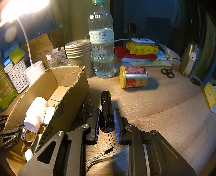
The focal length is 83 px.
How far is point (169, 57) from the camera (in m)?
0.305
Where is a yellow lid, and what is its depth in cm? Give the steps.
Position in the image: (122, 77)
Endpoints: (122, 65), (122, 88)
Apparent size = 88 − 65 = 23 px
Real size ≈ 5.5 cm
Depth = focal length × real size ÷ apparent size = 83 × 5.5 ÷ 23 = 19.8 cm
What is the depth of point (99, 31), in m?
0.157
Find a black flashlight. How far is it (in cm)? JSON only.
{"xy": [106, 102], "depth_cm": 13.1}
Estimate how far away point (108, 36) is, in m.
0.168
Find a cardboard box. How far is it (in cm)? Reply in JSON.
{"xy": [75, 92], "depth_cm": 14.0}
